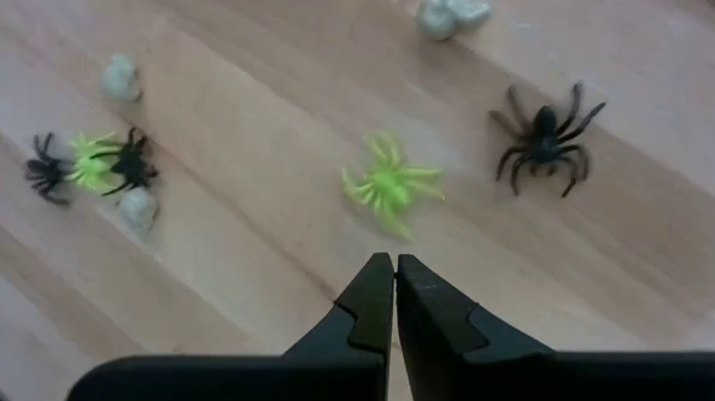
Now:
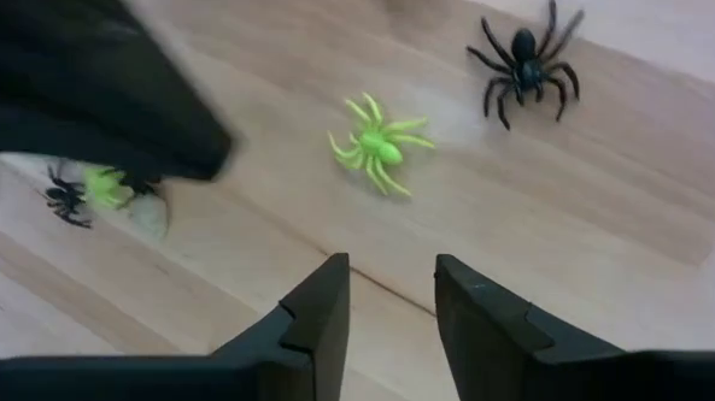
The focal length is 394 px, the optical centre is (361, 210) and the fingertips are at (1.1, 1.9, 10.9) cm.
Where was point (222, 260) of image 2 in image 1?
[207, 268]
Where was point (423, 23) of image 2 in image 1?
[454, 80]
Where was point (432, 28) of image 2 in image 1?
[461, 87]
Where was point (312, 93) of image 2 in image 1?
[334, 123]
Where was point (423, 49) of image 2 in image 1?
[449, 105]
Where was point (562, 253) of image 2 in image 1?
[544, 318]
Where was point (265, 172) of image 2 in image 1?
[268, 190]
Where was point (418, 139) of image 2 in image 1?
[430, 187]
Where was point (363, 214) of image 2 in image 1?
[361, 249]
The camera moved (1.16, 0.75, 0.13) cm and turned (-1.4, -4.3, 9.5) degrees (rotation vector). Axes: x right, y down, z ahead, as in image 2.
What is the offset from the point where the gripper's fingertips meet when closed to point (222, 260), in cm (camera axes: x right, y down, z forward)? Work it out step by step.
Same point in image 1: (207, 268)
Lens distortion: small
Corrected for the turn = (207, 268) rotated by (1.4, 4.3, -9.5) degrees = (251, 278)
Disparity in x = 251 - 222 = 29 px
Pixels from centre = 251 - 361 = -110 px
Depth = (focal length * move right - pixels from centre * move ahead) / disparity = (394 * 1.16 - (-110) * 0.13) / 29 = (457.04 - (-14.3)) / 29 = 471.34 / 29 = 16.3 cm
Right of the camera = (x - centre x) * depth / focal length = (222 - 361) * 16.3 / 394 = -5.8 cm
Down from the camera = (y - centre y) * depth / focal length = (260 - 210) * 16.3 / 394 = 2.1 cm
Offset = (right, down, depth) - fingertips = (-5.8, 2.1, 16.3) - (1.1, 1.9, 10.9) = (-6.9, 0.2, 5.4) cm
Between the fingers? no
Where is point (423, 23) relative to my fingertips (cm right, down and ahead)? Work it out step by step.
Same point in image 1: (454, 80)
Lens distortion: small
Corrected for the turn = (454, 80) rotated by (1.4, 4.3, -9.5) degrees = (462, 50)
Disparity in x = 462 - 423 = 39 px
Pixels from centre = 462 - 361 = 101 px
Depth = (focal length * move right - pixels from centre * move ahead) / disparity = (394 * 1.16 - 101 * 0.13) / 39 = (457.04 - 13.13) / 39 = 443.91 / 39 = 11.4 cm
Right of the camera = (x - centre x) * depth / focal length = (423 - 361) * 11.4 / 394 = 1.8 cm
Down from the camera = (y - centre y) * depth / focal length = (23 - 210) * 11.4 / 394 = -5.4 cm
Offset = (right, down, depth) - fingertips = (1.8, -5.4, 11.4) - (1.1, 1.9, 10.9) = (0.7, -7.3, 0.5) cm
Between the fingers? no
